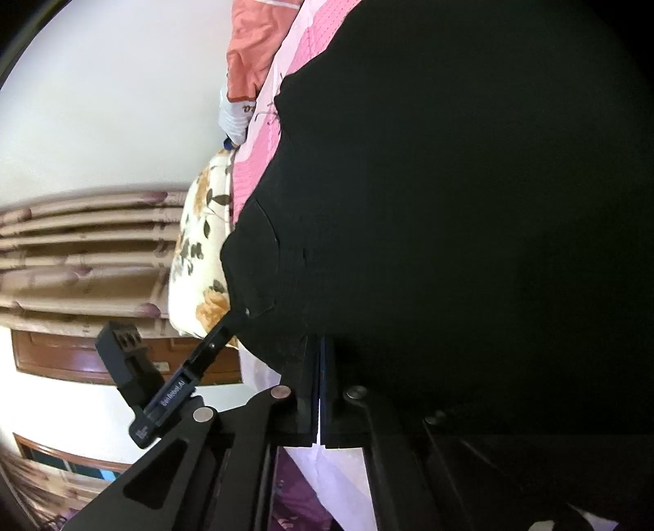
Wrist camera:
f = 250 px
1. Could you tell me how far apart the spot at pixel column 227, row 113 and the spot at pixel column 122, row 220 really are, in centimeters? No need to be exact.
Around 80 cm
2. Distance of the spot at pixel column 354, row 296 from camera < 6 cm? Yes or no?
No
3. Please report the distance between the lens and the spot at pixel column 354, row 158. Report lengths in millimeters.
Around 112 mm
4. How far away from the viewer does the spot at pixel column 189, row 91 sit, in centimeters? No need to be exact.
Around 51 cm
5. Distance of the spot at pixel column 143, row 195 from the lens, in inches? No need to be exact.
Around 36 in
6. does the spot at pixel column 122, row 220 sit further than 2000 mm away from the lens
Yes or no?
No
